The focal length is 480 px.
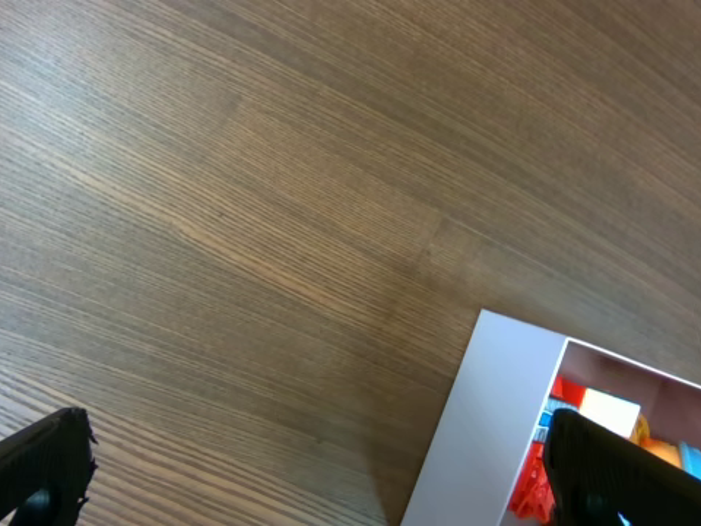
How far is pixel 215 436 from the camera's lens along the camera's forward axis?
0.314m

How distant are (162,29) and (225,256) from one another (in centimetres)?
14.7

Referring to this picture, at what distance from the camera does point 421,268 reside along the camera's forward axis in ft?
1.137

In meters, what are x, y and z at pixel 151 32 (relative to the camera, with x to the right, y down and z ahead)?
(-0.124, -0.143, 0.286)

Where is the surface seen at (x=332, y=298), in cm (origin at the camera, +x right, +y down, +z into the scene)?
(-1.3, 2.5, 33.0)

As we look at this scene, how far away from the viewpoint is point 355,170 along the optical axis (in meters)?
0.328

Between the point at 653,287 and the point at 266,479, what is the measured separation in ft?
1.130

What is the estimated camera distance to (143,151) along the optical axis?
28.9 cm

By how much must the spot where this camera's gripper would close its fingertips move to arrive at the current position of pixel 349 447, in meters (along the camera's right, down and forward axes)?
(0.006, 0.099, 0.247)

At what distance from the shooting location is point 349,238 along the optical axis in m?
0.330

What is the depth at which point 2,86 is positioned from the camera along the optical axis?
26.5cm

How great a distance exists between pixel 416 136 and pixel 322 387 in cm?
18.9

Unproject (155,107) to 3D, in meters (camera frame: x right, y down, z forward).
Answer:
(-0.123, -0.098, 0.289)

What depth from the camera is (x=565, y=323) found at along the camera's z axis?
38.4 centimetres

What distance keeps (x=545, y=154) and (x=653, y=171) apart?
0.334ft

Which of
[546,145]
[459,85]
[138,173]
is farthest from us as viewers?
[546,145]

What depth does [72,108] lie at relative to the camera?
276mm

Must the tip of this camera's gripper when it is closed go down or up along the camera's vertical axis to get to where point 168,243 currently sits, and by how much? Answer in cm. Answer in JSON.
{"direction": "up", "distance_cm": 4.7}

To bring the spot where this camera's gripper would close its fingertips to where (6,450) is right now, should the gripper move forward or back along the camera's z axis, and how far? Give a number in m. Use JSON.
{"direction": "back", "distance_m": 0.025}

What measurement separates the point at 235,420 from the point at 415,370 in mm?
133

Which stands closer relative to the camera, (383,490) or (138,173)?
(138,173)

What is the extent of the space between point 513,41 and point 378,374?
10.32 inches

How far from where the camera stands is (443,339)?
35.6 centimetres

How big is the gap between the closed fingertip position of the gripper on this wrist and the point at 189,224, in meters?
0.235

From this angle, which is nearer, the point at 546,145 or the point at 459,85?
the point at 459,85

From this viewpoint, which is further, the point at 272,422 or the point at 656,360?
the point at 656,360

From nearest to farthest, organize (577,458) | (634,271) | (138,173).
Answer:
(577,458), (138,173), (634,271)
